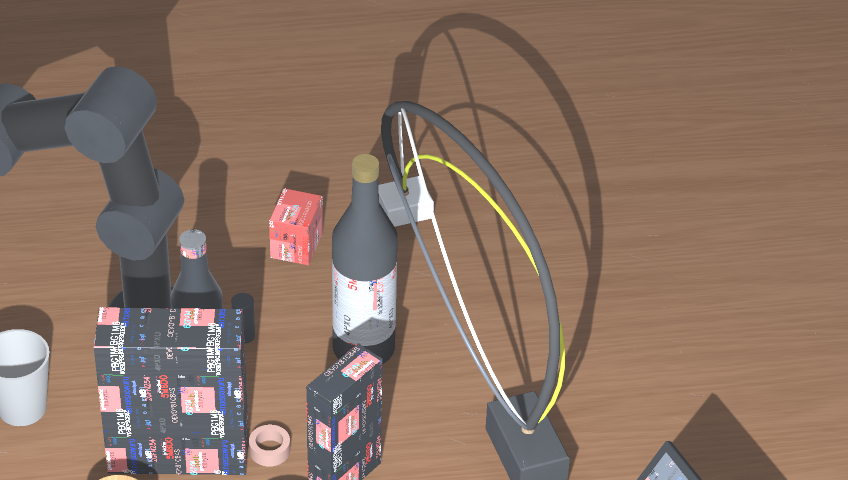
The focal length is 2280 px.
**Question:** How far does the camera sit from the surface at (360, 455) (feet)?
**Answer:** 8.5 feet.

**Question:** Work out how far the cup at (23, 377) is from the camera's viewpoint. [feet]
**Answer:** 8.5 feet.

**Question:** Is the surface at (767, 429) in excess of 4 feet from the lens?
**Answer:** Yes.

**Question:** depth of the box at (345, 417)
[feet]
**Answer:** 8.2 feet.

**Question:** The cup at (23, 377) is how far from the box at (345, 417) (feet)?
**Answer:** 1.3 feet.

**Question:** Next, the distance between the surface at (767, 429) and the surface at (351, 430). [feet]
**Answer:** 1.7 feet.

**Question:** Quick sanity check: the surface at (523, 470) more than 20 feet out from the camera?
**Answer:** No.

